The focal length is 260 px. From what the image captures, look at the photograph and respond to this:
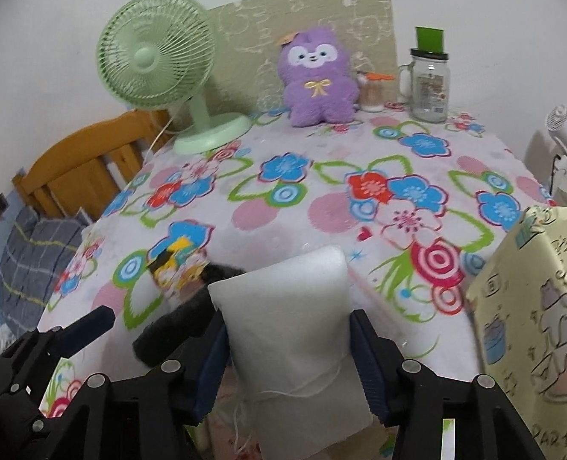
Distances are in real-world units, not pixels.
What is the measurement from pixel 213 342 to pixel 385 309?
0.12m

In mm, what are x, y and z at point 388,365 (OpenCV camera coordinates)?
(34, 44, 73)

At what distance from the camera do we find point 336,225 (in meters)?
0.25

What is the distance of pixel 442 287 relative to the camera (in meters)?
0.18

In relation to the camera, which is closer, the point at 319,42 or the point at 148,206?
the point at 148,206

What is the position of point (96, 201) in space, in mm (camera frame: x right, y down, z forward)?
(-673, -115, 775)

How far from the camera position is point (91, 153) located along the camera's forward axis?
638mm

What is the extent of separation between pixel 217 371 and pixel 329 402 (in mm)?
53

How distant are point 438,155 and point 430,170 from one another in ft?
0.17

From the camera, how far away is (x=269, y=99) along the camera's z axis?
0.56 meters

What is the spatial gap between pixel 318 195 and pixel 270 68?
15.55 inches

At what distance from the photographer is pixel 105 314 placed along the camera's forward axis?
150 mm

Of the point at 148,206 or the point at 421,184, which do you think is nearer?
the point at 421,184

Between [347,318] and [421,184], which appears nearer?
[347,318]

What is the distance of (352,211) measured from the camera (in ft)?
0.86

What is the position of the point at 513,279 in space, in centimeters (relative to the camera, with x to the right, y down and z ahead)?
(12.3, 2.4, 9.9)

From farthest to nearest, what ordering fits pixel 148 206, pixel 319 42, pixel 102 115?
pixel 102 115 → pixel 319 42 → pixel 148 206

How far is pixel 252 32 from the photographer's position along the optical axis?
0.45m

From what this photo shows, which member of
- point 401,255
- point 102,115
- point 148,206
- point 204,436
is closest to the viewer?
point 204,436

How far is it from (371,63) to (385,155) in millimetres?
300

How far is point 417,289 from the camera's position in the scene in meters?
0.18

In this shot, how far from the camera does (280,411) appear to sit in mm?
94

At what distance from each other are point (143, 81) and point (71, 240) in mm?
665
